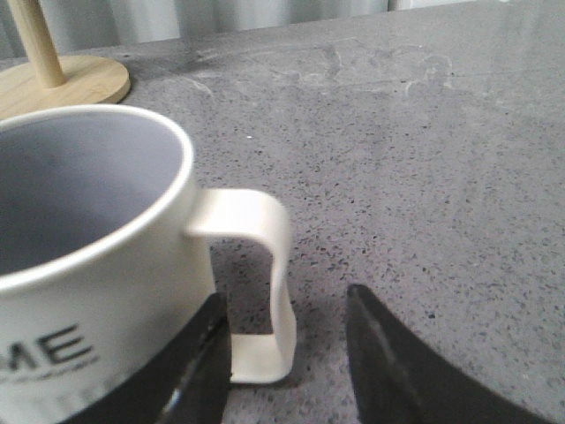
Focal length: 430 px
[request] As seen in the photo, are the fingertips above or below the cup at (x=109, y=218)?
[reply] Below.
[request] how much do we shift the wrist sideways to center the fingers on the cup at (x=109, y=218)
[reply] 0.067 m left.
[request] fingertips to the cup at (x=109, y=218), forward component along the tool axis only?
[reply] 0.053 m.
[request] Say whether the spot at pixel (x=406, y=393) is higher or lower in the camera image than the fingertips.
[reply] Lower.
